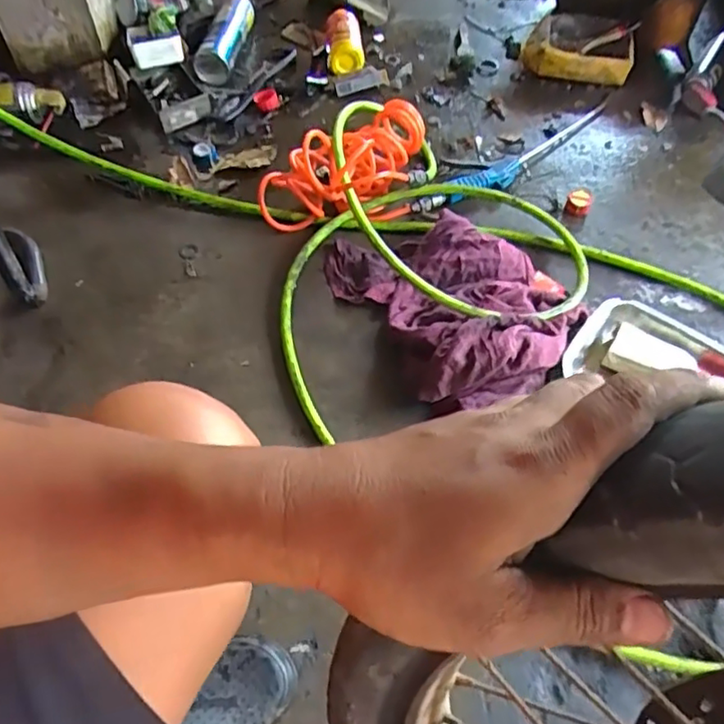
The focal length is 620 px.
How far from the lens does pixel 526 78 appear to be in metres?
1.223

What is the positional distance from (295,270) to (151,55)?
0.523m

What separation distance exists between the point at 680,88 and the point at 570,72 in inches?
7.87

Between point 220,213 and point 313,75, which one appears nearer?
point 220,213

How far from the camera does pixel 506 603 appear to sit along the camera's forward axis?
18.1 cm

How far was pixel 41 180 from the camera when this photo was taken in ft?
3.483

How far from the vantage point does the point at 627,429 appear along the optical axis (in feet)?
0.643

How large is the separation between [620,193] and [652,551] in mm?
983

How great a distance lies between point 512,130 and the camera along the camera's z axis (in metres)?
1.121

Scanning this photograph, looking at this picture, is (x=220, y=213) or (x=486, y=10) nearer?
(x=220, y=213)

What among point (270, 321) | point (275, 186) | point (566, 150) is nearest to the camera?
point (270, 321)

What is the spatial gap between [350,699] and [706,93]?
4.057ft

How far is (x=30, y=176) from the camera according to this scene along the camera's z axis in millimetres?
1070

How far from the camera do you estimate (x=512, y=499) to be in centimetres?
18.8

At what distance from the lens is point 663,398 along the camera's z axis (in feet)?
0.659

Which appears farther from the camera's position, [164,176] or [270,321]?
[164,176]

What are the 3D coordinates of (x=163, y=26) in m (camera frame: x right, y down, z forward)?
(-0.379, -0.637, 1.198)

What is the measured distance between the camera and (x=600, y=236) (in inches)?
38.62

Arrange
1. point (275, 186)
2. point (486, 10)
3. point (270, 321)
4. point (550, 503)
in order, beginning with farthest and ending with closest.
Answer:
point (486, 10)
point (275, 186)
point (270, 321)
point (550, 503)

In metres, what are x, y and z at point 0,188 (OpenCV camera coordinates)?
(-0.639, -0.304, 1.094)

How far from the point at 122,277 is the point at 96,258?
0.053 meters

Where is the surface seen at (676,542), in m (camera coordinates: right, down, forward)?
(0.093, 0.053, 0.181)

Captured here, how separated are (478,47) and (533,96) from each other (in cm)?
20.2
